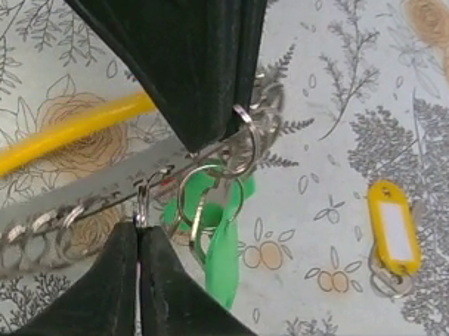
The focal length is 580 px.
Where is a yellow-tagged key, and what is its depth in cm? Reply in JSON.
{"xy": [392, 217], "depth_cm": 28.2}
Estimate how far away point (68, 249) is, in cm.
22.8
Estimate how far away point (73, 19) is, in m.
0.265
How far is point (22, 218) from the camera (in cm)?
22.4
